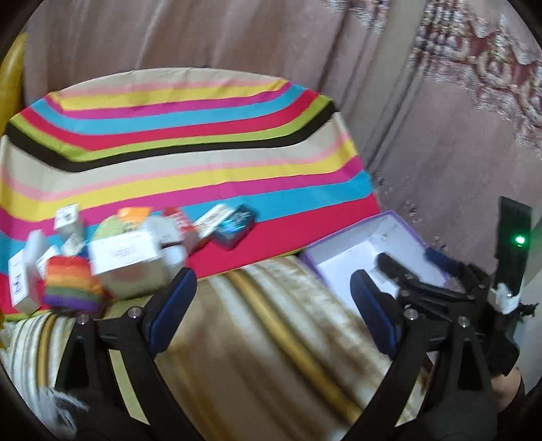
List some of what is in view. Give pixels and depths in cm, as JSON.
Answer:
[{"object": "large white carton", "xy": [125, 254], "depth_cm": 13.8}, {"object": "dark teal glossy carton", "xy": [234, 227], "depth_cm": 28.8}]

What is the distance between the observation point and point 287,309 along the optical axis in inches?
7.97

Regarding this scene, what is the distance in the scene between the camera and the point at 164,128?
1.596 ft

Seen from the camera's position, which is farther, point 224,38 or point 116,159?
point 224,38

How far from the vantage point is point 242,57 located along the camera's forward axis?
1.746 ft

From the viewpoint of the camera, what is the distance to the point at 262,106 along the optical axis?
62.1 centimetres

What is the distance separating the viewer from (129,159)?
373 mm

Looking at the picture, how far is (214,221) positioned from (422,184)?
3.301 feet

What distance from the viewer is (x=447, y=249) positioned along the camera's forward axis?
741 mm

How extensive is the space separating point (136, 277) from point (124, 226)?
0.323 ft

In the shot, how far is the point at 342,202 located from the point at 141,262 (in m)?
0.41

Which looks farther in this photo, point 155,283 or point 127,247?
point 155,283

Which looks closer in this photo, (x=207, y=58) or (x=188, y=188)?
(x=188, y=188)

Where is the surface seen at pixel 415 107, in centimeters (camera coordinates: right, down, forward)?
(69.3, -50.8, 75.1)

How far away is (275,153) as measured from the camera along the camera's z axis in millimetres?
532

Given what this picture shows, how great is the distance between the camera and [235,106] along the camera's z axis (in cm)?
60.3

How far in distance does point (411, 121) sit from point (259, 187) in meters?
0.90

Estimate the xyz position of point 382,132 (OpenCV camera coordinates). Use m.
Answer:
(0.497, -0.364, 0.812)
